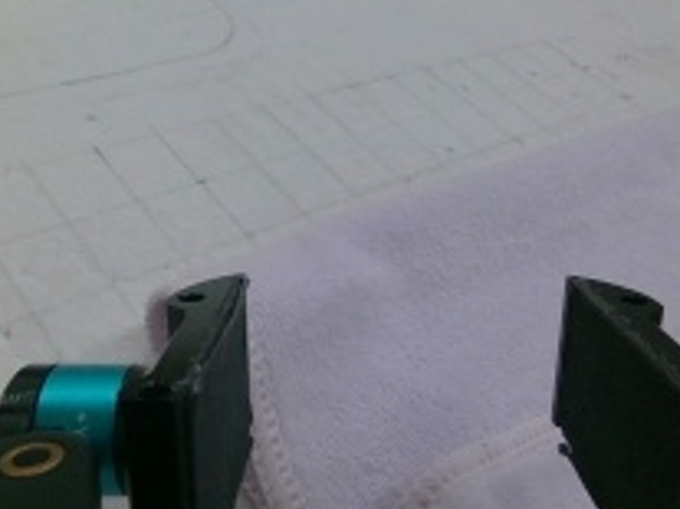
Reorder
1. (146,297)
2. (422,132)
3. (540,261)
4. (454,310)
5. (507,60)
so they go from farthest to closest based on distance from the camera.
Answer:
(507,60) > (422,132) > (540,261) > (454,310) > (146,297)

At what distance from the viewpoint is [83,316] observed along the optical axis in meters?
0.160

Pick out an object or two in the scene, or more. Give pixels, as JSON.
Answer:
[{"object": "towel", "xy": [560, 270]}]

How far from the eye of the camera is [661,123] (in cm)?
29.4

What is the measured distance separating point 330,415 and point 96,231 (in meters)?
0.076

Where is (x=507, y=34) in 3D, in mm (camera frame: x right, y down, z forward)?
(75, -98, 327)

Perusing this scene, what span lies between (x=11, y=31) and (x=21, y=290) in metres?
0.113

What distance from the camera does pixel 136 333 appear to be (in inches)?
6.33

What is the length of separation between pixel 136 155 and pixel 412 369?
0.099 m

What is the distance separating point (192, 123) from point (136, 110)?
1.7 centimetres

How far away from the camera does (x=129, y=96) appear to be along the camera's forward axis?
223 millimetres

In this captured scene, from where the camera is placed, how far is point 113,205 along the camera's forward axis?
0.617ft

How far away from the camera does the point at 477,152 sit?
25.0 cm

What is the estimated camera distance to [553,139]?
0.269 metres

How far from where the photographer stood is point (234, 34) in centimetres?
26.6

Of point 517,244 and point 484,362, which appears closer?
point 484,362

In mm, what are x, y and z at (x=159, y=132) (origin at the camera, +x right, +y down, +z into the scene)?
(-54, -36, 214)

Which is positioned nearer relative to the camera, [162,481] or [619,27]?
[162,481]
